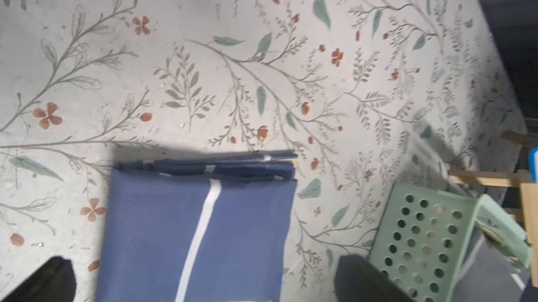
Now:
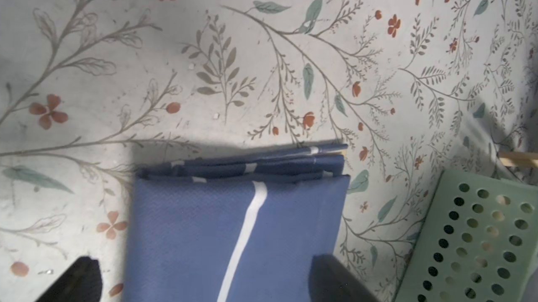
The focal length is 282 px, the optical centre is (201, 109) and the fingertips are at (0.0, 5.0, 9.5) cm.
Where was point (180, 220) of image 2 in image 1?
[146, 205]
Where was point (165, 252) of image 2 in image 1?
[134, 231]
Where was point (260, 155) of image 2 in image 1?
[219, 159]
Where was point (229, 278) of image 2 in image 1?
[191, 261]
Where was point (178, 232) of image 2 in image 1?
[144, 215]
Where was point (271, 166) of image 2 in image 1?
[228, 168]
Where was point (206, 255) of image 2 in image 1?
[168, 237]
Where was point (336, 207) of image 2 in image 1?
[285, 206]
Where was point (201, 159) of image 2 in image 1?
[168, 160]
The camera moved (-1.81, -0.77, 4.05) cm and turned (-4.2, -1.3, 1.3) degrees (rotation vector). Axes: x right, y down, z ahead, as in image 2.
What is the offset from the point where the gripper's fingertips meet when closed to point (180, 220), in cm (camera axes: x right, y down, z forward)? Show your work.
In image 1: (146, 205)
Lens distortion: small
With the camera's turn undone = (146, 205) rotated by (4.2, 1.3, -1.3) degrees = (156, 183)
Parallax in y = 183 - 220 = -37 px
Pixels from centre = 183 - 109 = 74 px
Depth = (focal length * move down - pixels from centre * move ahead) / parallax = (282 * (-0.77) - 74 * 4.05) / (-37) = (-217.14 - 299.7) / (-37) = -516.84 / (-37) = 14.0 cm
Right of the camera: about -1.0 cm
Down from the camera: about 5.2 cm
From the fingertips = (right, down, depth) - fingertips = (-1.0, 5.2, 14.0) - (0.0, 5.0, 9.5) = (-1.0, 0.2, 4.5) cm
Between the fingers? no
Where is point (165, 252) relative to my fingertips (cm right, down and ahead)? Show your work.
In image 1: (134, 231)
Lens distortion: small
With the camera's turn undone = (134, 231) rotated by (4.2, 1.3, -1.3) degrees = (145, 208)
Parallax in y = 208 - 252 = -44 px
Pixels from centre = 208 - 109 = 99 px
Depth = (focal length * move down - pixels from centre * move ahead) / parallax = (282 * (-0.77) - 99 * 4.05) / (-44) = (-217.14 - 400.95) / (-44) = -618.09 / (-44) = 14.0 cm
Right of the camera: about -1.8 cm
Down from the camera: about 6.7 cm
From the fingertips = (right, down, depth) - fingertips = (-1.8, 6.7, 14.0) - (0.0, 5.0, 9.5) = (-1.8, 1.7, 4.5) cm
Between the fingers? no
